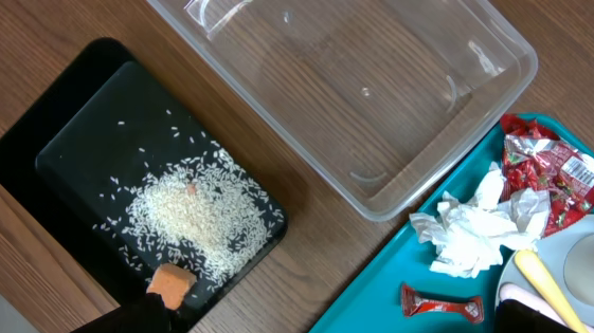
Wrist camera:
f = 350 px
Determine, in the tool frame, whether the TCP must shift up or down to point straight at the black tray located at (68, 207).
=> down
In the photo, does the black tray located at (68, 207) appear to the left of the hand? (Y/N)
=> Y
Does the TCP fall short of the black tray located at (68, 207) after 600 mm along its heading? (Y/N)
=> N
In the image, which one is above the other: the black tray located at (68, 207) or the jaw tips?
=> the black tray located at (68, 207)
